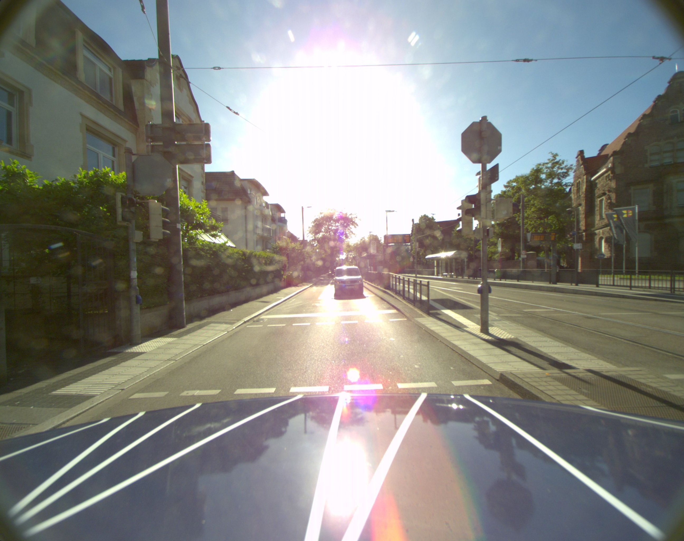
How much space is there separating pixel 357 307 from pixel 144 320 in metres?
6.77

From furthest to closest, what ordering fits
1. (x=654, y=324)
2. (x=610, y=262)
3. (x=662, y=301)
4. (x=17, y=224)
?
(x=610, y=262)
(x=662, y=301)
(x=654, y=324)
(x=17, y=224)

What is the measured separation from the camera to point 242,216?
2402cm

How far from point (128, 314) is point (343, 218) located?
5402 cm

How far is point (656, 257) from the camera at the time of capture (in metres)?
25.3

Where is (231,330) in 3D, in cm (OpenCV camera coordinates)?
(-323, 164, 693)

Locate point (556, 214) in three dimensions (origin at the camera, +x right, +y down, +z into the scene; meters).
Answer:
(29.80, -8.17, 33.59)

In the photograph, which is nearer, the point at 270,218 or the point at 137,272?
the point at 137,272

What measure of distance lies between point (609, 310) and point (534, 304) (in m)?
2.00

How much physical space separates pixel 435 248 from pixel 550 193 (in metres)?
30.1

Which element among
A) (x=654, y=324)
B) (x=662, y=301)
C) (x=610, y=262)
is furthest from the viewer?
(x=610, y=262)

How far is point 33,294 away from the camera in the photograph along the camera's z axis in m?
4.98

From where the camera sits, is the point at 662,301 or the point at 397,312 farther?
the point at 662,301

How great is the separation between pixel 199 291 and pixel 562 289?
17.1m

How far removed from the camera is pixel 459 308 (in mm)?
8407

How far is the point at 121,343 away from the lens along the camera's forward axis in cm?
496

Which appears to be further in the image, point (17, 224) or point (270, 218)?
point (270, 218)

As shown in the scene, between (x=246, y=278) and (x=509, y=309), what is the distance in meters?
10.9

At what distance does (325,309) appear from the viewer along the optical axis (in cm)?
1020

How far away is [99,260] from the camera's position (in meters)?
4.94

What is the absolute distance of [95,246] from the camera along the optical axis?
182 inches

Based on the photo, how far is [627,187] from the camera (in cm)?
2613

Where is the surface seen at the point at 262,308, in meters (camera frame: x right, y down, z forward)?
(-3.56, 1.53, 10.53)
